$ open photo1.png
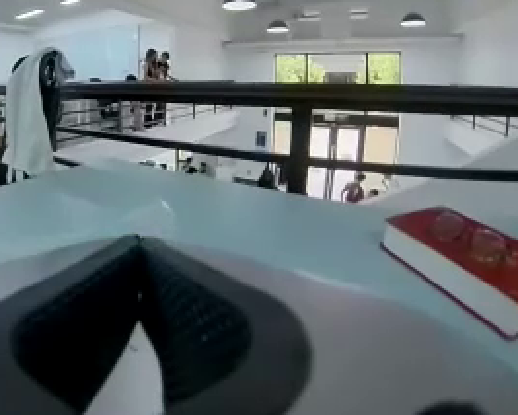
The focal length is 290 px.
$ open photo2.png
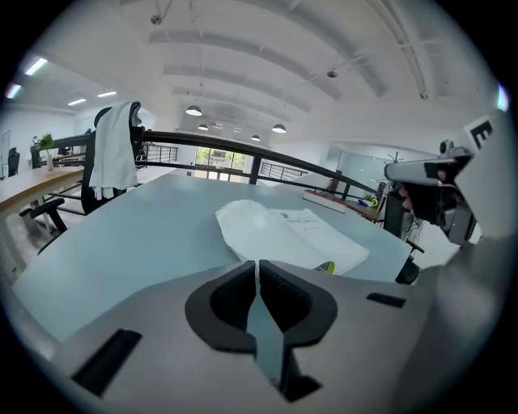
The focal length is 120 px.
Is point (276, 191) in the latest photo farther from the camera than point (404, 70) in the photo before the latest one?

no

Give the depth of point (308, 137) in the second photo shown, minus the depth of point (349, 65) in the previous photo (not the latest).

-1.51 m

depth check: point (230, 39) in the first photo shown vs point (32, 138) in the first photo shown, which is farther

point (230, 39) in the first photo shown

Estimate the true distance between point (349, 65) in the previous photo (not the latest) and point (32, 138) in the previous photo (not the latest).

6.40 m

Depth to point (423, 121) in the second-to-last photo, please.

5.87 m

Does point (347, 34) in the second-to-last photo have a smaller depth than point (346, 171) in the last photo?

no

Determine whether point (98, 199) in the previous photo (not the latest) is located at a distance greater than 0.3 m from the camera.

yes

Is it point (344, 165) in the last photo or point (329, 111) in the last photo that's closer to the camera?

point (329, 111) in the last photo

